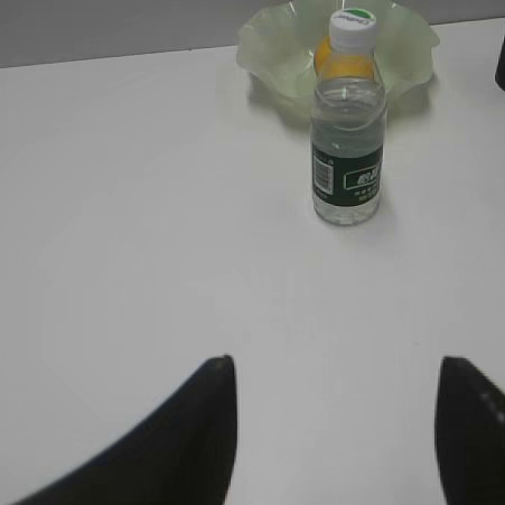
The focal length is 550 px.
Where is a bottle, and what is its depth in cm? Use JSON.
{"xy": [348, 118], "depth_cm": 39.5}
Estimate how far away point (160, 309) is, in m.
0.417
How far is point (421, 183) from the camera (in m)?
0.509
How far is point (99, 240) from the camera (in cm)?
46.5
